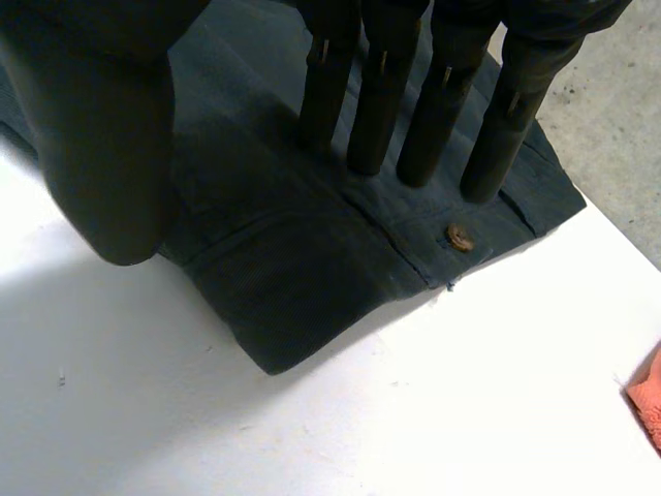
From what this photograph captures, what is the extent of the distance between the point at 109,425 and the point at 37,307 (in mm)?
37

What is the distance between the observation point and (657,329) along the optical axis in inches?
14.14

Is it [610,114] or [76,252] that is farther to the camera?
[610,114]

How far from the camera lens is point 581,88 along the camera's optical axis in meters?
0.548

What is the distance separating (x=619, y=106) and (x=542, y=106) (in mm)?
92

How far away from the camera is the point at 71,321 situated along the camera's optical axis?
0.358 feet

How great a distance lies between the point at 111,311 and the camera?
0.115m

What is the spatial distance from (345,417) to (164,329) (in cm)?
6.5

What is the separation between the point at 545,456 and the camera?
0.584 feet

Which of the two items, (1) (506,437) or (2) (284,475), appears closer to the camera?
(2) (284,475)

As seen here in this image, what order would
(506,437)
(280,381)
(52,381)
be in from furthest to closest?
(506,437)
(280,381)
(52,381)

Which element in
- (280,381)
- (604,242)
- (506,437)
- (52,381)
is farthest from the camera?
(604,242)

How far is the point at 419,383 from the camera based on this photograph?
16.1 centimetres

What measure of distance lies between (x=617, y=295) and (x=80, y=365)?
404 mm

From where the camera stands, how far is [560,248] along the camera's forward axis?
335 mm

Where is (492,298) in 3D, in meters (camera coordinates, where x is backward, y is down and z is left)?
(-0.224, 0.029, -0.091)

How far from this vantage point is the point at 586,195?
58.0 centimetres

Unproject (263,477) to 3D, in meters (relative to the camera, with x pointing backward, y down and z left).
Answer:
(-0.113, 0.065, 0.018)

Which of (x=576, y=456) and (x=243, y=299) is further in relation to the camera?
(x=576, y=456)

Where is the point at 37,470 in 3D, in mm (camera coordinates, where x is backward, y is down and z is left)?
(-92, 51, 66)

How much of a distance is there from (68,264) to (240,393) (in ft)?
0.204

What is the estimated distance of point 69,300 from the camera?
111 millimetres

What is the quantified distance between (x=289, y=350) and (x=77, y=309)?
6.2cm
